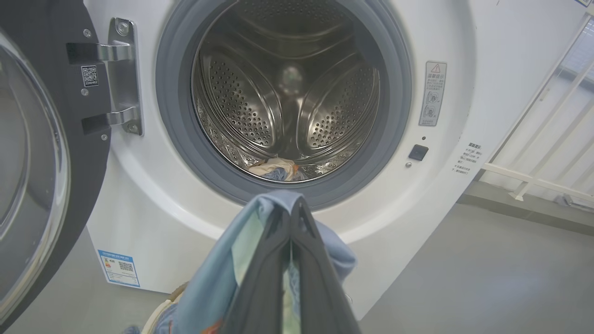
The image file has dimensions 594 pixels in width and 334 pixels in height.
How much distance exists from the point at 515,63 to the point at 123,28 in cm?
44.1

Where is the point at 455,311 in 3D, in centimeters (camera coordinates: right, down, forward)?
(44.8, 41.3, 61.0)

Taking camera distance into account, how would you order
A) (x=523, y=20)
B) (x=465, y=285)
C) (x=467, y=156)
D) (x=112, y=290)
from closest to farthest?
(x=523, y=20) → (x=467, y=156) → (x=112, y=290) → (x=465, y=285)

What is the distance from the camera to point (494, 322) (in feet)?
1.99

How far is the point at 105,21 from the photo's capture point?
0.754 feet

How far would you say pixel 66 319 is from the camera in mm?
407

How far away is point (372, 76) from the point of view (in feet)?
0.98

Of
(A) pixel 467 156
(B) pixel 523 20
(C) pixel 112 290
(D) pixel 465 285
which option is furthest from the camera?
(D) pixel 465 285

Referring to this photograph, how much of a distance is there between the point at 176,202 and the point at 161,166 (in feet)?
0.22

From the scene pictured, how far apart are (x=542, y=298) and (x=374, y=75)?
1040 mm

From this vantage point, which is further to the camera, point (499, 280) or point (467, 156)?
point (499, 280)

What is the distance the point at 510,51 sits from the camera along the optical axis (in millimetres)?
240

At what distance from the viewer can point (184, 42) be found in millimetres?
254

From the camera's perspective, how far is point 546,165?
1.21 metres

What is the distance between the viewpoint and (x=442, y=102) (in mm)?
288

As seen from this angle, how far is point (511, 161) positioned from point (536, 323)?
36.33 inches

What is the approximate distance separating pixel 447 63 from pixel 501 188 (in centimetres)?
163.4

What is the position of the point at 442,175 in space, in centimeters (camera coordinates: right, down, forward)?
(21.0, 1.6, 32.2)

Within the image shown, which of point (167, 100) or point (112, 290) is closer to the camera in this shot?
point (167, 100)

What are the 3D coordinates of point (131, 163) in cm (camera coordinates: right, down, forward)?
(-23.3, -0.1, 31.7)

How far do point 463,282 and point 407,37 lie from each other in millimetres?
819

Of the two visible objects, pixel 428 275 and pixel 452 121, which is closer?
pixel 452 121

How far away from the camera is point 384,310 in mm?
572
